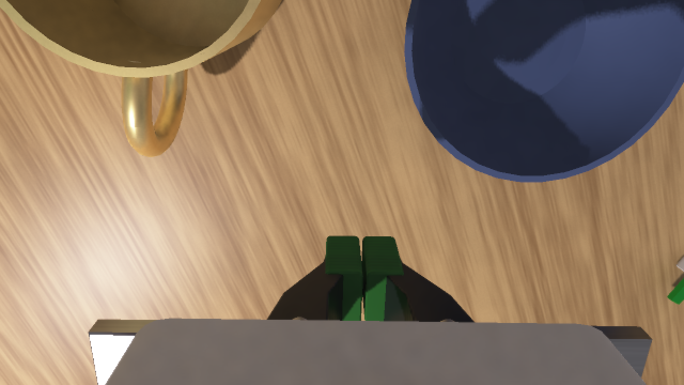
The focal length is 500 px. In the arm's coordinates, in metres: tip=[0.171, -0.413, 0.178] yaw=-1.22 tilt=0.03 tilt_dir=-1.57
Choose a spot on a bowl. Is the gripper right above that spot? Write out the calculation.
Bowl: pixel (542, 79)
Going straight down, the gripper lands at: (346, 172)
Offset right in the picture: about 0.095 m
Offset up in the picture: about 0.050 m
Picture right, in the arm's axes = (cos(yaw), sin(yaw)) = (cos(-1.22), sin(-1.22)) = (0.344, -0.939)
Picture up, in the arm's axes = (-sin(yaw), cos(yaw)) = (0.939, 0.344)
Move = offset right * picture right + offset up * picture up = 0.095 * (0.344, -0.939) + 0.050 * (0.939, 0.344) = (0.080, -0.072) m
Target = tip + move = (0.171, -0.413) + (0.080, -0.072) = (0.251, -0.485) m
Length of the move = sqrt(0.080^2 + (-0.072)^2) = 0.108 m
Lined up (within 0.02 m)? 0.108 >= 0.02, so no
